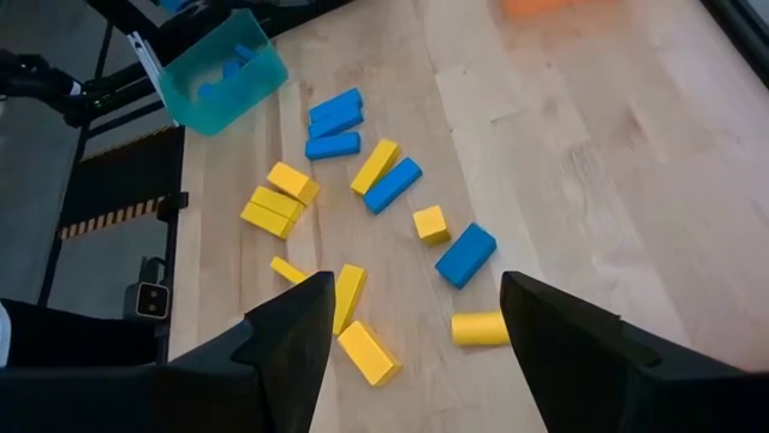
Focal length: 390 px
Question: Estimate the left/right move needed to align the gripper with the short yellow block near (290, 179). Tell me briefly.
Answer: Roughly 13.4 cm left for the short yellow block near (290, 179).

Question: I want to know the distance between the gripper fingertips and the blue block near (460, 262). Tell me briefly.
Answer: My estimate: 28.3 cm.

Question: what's the forward distance to the short yellow block near (290, 179) from the fingertips along the approach axis
Tell me briefly.
Answer: The short yellow block near (290, 179) is 38.6 cm ahead.

